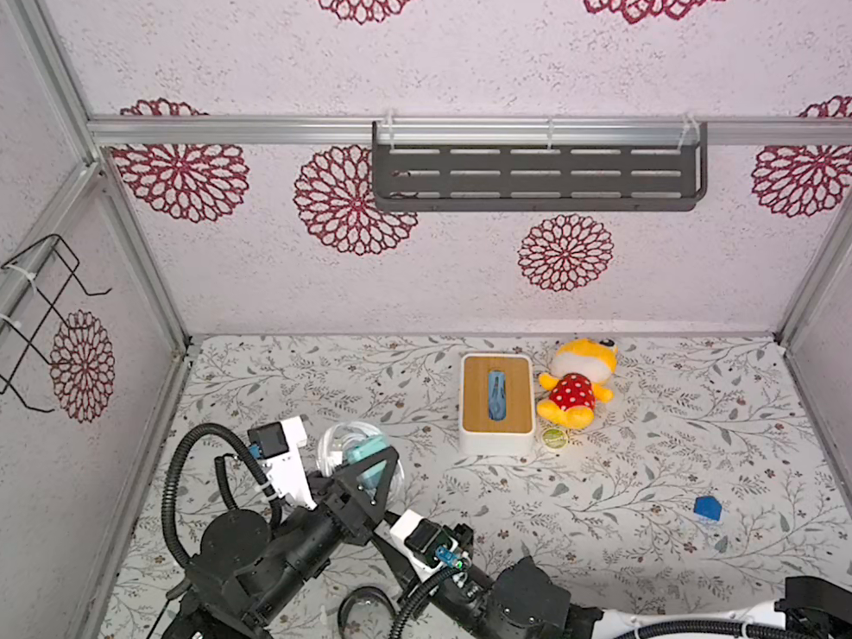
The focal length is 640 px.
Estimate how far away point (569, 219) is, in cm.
109.5
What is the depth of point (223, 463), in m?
0.627
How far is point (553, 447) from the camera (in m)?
1.070
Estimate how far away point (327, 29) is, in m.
0.855
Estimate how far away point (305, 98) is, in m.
0.927
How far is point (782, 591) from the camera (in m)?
0.915
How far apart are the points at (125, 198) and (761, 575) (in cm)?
114.0
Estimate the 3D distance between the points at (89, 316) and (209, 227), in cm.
24.0
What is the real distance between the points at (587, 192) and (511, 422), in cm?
37.0
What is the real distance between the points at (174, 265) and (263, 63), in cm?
42.0
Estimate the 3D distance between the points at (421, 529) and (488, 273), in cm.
70.4
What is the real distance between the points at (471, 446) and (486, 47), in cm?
58.5
